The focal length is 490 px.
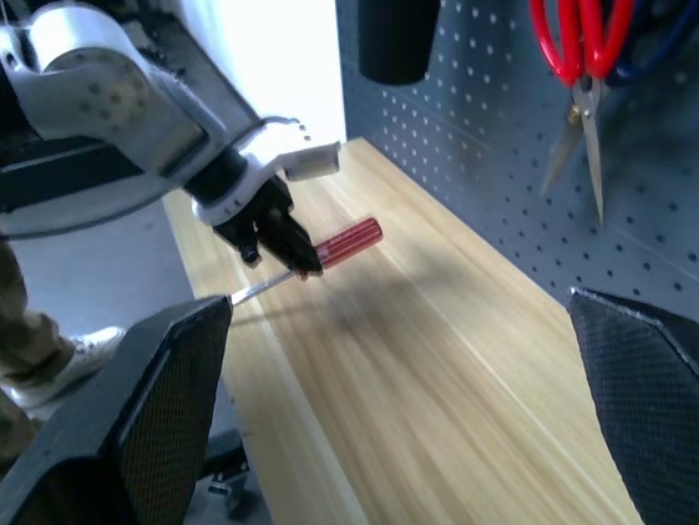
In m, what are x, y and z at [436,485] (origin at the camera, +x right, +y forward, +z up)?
(0.056, 0.309, -0.145)

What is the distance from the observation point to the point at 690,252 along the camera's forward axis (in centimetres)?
29.5

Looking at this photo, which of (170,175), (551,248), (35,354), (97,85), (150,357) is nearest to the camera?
(150,357)

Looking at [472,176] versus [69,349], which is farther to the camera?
[69,349]

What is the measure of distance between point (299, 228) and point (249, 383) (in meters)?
0.13

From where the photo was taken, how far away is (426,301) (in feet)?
1.45

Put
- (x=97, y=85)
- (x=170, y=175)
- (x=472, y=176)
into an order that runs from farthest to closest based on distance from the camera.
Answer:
(x=472, y=176)
(x=170, y=175)
(x=97, y=85)

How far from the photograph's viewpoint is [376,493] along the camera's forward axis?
30.9 cm

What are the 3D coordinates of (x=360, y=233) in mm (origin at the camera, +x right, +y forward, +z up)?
(9, 402, 23)

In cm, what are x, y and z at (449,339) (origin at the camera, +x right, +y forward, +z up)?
(8.2, 40.3, -6.5)

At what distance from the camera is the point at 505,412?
0.35 m

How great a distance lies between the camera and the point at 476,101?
1.443 feet

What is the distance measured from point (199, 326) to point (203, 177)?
11.17 inches

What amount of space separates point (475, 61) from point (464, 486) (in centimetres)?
33.8

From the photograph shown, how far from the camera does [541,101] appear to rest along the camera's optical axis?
364 mm

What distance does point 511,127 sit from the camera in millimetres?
407

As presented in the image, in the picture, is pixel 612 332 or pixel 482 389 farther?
pixel 482 389

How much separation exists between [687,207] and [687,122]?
0.166 ft

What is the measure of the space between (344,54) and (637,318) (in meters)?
0.66

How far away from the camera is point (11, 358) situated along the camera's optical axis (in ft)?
3.34

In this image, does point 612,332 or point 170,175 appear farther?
point 170,175

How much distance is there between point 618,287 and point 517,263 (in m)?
0.12

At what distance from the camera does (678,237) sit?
0.30 metres
